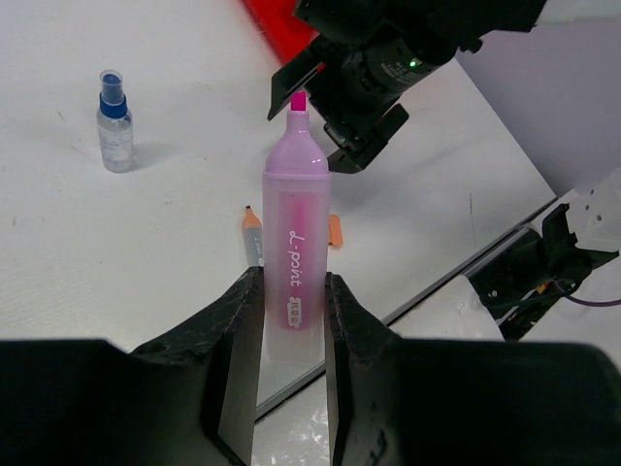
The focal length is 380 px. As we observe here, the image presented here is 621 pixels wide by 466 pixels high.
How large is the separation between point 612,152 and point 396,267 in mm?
488

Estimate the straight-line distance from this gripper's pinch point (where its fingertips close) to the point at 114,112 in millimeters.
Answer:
288

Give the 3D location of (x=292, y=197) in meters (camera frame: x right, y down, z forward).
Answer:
(-0.006, -0.013, 0.125)

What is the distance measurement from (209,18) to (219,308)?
589mm

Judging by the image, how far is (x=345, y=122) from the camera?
36.7cm

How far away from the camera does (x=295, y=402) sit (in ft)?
1.286

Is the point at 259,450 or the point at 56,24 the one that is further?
the point at 56,24

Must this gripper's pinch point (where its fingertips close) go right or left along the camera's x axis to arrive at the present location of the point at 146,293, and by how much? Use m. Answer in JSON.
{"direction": "left", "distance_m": 0.160}

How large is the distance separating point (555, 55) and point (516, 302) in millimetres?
465

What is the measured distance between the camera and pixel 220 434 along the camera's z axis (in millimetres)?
75

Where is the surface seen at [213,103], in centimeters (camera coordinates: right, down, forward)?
(-12.9, -17.7, 50.7)

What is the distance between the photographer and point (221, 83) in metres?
0.524

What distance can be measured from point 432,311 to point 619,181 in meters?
0.252

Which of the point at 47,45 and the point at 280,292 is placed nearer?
the point at 280,292

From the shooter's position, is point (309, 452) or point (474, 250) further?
point (474, 250)

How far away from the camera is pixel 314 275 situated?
0.135 m

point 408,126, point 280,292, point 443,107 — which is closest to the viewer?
point 280,292

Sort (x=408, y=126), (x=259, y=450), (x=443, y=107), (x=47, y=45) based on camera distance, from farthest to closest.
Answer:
(x=443, y=107) → (x=408, y=126) → (x=47, y=45) → (x=259, y=450)

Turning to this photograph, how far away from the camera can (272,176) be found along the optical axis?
125mm

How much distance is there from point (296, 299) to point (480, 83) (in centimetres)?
83.5

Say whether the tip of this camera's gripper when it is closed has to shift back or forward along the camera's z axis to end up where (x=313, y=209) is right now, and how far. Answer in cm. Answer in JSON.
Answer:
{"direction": "back", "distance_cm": 2.3}

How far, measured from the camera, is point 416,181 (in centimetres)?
59.6

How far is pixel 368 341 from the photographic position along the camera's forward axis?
3.15 inches

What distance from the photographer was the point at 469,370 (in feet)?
0.107

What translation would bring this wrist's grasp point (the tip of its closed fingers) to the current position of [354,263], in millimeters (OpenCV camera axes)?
(63, 18, 343)

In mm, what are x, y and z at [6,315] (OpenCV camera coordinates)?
(-269, 69, 333)

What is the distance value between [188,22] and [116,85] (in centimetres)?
29.0
